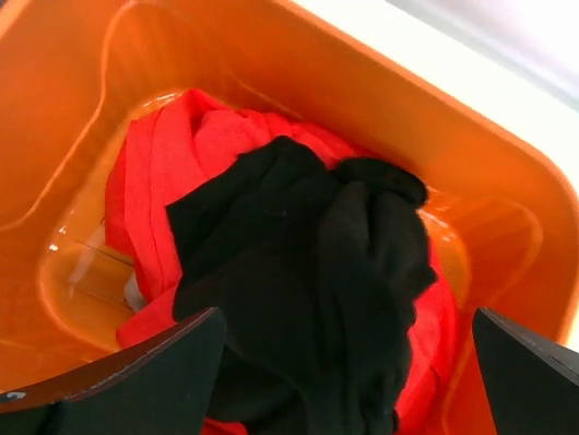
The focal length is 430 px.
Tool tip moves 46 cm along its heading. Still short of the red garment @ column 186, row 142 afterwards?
No
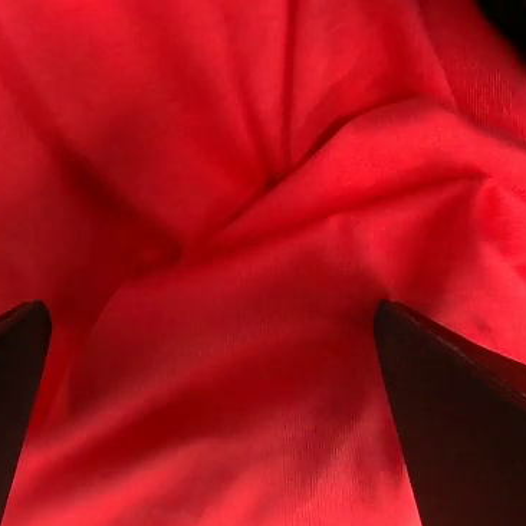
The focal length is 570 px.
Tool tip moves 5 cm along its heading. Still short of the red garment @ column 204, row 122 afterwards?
No
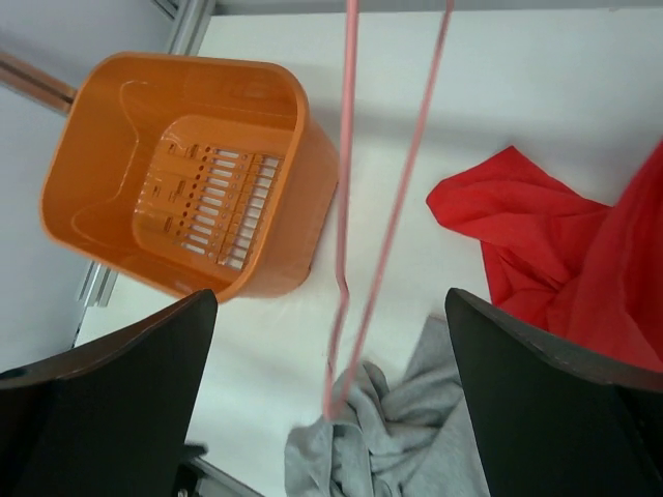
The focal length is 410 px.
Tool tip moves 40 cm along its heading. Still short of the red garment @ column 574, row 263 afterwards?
No
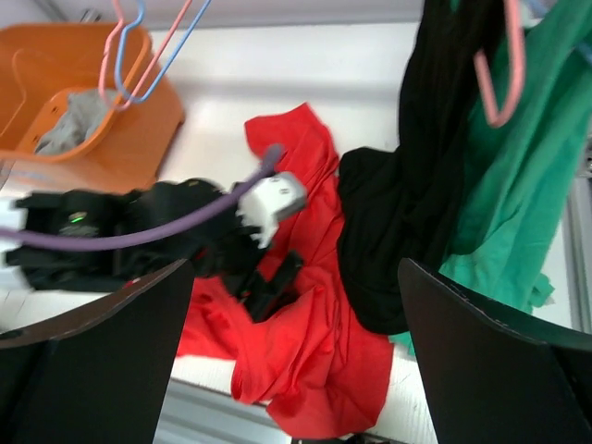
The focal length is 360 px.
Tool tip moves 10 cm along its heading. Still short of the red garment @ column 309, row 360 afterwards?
No
